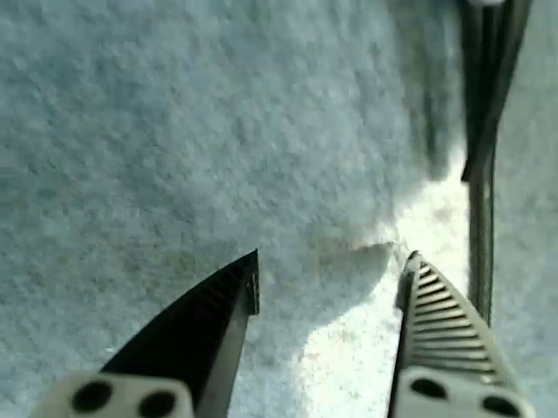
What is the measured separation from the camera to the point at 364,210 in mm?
125

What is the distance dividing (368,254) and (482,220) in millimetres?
37

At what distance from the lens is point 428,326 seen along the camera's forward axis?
0.09m

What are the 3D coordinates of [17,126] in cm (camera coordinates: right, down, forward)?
(-8.1, -2.6, 12.3)

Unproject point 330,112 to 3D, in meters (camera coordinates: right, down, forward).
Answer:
(0.015, -0.027, 0.111)

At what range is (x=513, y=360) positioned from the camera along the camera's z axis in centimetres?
15.4

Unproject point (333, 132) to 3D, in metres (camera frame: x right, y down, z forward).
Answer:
(0.016, -0.022, 0.114)

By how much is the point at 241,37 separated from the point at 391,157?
0.177 ft

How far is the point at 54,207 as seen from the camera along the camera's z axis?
135 millimetres

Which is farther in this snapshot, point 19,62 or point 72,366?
point 72,366

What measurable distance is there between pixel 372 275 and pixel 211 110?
78mm

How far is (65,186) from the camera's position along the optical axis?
0.430 feet

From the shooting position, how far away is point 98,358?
0.570ft

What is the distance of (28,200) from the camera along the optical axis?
13.5 centimetres

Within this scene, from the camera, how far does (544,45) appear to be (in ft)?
0.31

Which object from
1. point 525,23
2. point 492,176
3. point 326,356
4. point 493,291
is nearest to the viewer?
point 525,23

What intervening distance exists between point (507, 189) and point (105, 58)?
12.2 cm

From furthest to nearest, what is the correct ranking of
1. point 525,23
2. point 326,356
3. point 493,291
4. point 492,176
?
point 326,356, point 493,291, point 492,176, point 525,23

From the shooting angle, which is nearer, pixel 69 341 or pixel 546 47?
pixel 546 47

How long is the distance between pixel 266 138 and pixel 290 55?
0.95 inches

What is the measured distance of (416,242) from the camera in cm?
13.0

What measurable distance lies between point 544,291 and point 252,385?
0.398 ft

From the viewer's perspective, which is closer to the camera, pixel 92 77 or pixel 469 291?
pixel 92 77
